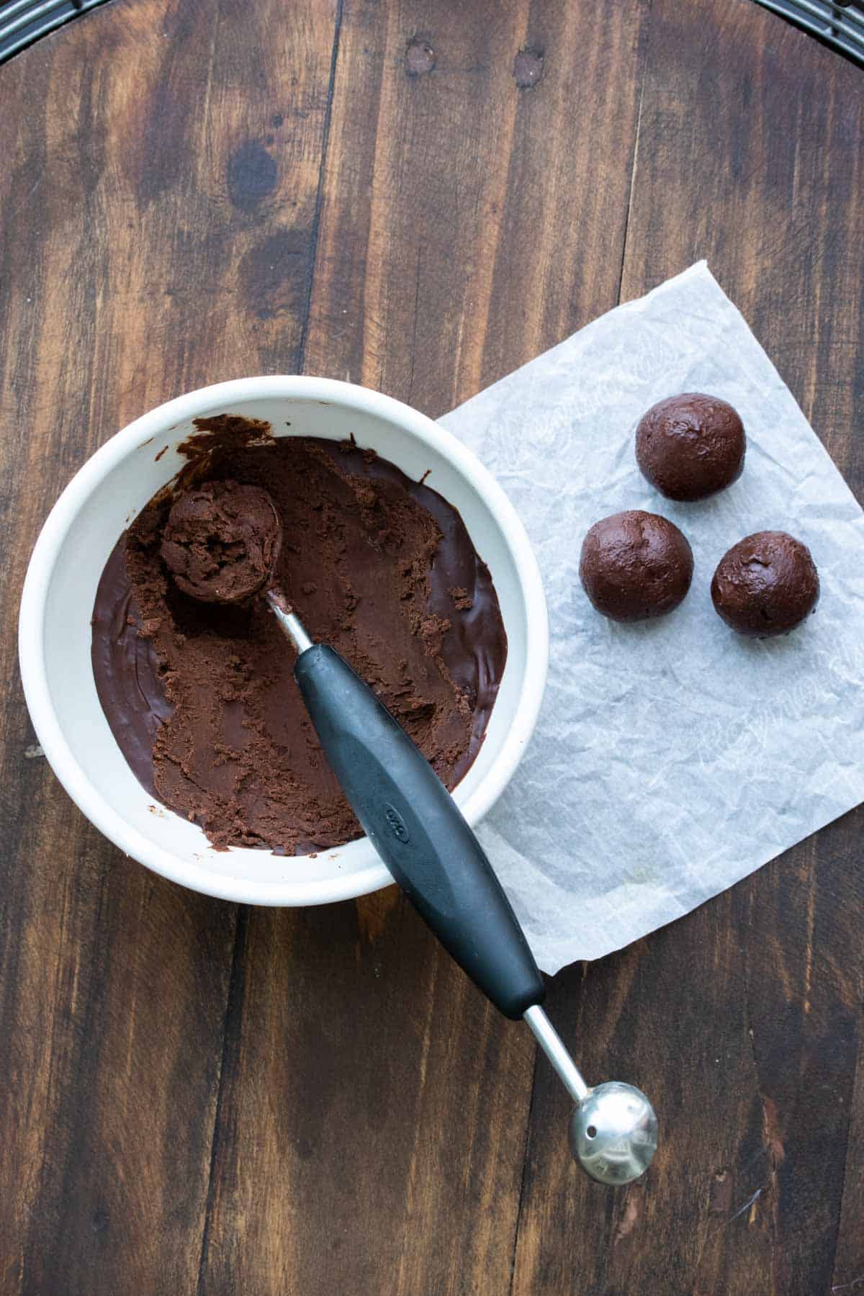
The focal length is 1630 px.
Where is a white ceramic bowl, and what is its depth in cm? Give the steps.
Location: (88, 556)
Edge pixels: (53, 762), (484, 471)
Apparent span = √((484 - 53)² + (762 - 471)²) = 520 px
Real span ≈ 13.5 cm
Depth = focal length × real span / apparent span = 1630 × 13.5 / 520 = 42.3 cm
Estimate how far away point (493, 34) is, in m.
0.481
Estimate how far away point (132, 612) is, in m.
0.444
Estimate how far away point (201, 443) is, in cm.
43.7
